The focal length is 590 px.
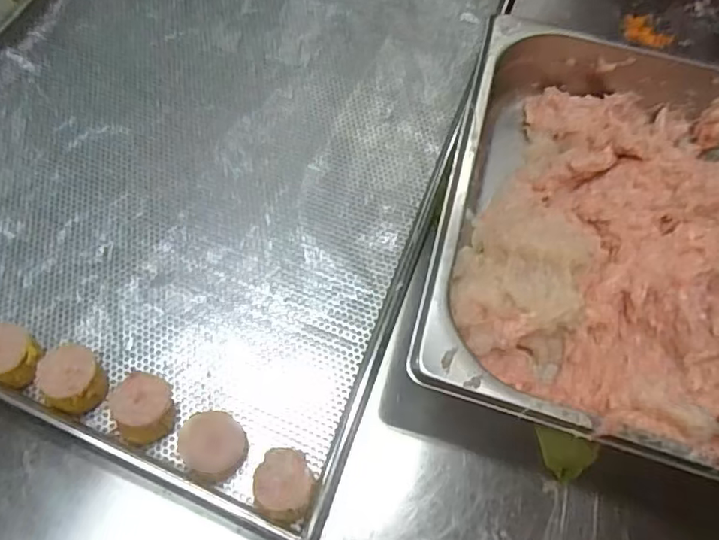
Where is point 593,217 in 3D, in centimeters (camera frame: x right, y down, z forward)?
(17.3, -4.1, 46.8)

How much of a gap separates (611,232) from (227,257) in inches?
11.24

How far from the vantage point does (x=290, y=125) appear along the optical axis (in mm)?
494

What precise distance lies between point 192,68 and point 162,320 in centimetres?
24.2

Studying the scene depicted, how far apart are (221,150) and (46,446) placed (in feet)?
0.85

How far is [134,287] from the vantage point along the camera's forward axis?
1.382 feet

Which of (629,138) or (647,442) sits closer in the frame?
(647,442)

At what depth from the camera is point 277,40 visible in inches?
21.02

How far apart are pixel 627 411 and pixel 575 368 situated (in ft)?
0.13

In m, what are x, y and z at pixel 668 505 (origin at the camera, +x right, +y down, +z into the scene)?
(0.190, 0.147, 0.401)

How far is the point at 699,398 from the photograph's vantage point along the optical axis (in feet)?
1.35

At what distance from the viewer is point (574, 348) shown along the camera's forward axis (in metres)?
0.41

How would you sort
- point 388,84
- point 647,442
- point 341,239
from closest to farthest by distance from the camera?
point 647,442 < point 341,239 < point 388,84

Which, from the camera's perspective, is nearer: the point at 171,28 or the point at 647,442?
the point at 647,442

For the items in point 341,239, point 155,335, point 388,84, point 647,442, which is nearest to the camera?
point 647,442

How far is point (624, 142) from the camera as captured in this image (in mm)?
472

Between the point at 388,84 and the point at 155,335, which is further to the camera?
the point at 388,84

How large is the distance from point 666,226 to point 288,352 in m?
0.28

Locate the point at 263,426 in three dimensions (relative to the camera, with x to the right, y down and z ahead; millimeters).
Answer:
(-66, 103, 391)

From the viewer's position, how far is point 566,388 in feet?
1.34

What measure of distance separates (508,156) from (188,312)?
29.0 centimetres

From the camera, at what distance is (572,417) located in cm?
34.6

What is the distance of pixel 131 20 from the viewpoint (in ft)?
1.72
